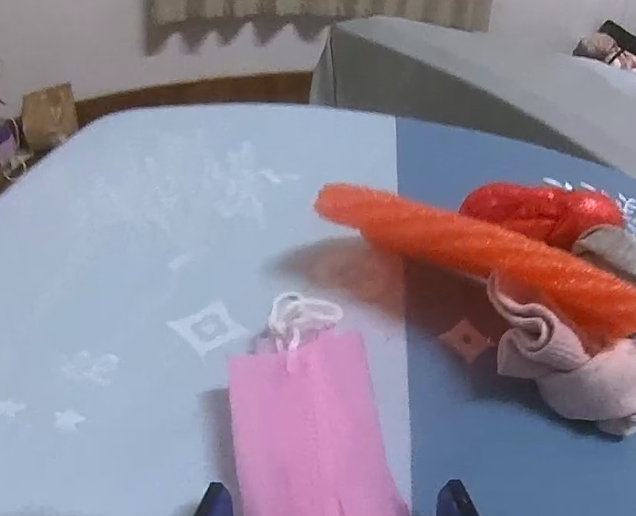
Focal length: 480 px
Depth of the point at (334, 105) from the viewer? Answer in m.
1.556m
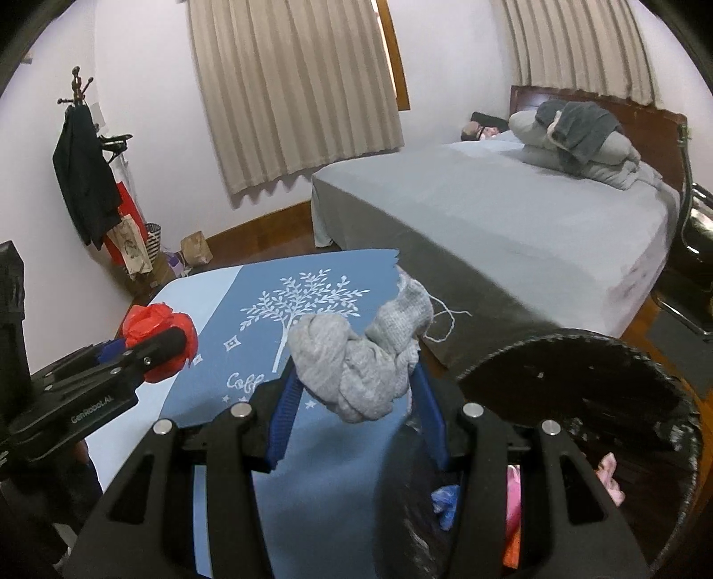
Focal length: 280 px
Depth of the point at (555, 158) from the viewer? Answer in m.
1.011m
